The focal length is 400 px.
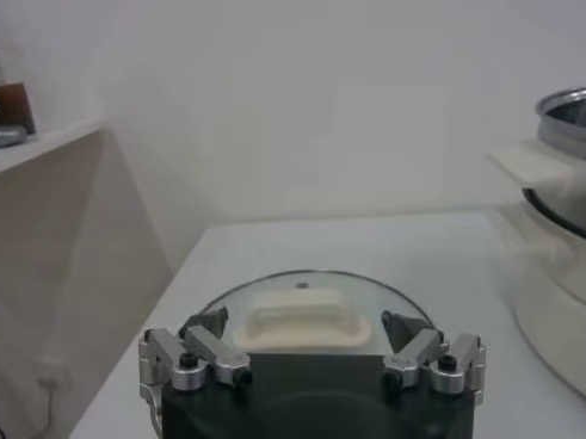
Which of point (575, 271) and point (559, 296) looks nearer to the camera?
point (575, 271)

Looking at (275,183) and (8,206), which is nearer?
(275,183)

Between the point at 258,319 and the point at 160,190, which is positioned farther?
the point at 160,190

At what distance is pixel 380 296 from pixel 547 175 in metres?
0.244

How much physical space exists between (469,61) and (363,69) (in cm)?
15.0

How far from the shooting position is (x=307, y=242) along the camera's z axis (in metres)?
0.608

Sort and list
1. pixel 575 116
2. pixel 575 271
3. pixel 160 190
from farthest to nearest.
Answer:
pixel 160 190 > pixel 575 116 > pixel 575 271

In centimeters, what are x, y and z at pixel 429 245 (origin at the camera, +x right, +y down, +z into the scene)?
(19.4, 3.7, 56.4)

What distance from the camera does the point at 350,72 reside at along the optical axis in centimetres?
59.4

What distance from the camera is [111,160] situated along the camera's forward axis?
70.6 cm

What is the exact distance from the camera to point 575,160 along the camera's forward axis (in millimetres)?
270

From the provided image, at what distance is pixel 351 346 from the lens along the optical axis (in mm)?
378

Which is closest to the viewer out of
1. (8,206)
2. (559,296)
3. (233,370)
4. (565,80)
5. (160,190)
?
(233,370)

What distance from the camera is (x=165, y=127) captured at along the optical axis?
667 millimetres

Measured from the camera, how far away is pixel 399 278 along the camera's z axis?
497 mm

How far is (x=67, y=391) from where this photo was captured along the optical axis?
97.3 centimetres

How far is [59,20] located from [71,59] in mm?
57

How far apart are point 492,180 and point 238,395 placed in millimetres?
604

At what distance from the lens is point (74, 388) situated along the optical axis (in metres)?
0.965

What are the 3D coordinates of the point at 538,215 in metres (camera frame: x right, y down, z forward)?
(0.196, -0.003, 0.313)

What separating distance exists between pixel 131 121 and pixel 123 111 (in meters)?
0.020

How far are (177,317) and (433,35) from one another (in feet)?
1.699

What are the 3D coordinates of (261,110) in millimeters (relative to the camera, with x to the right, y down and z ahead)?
(-50, -175, 634)
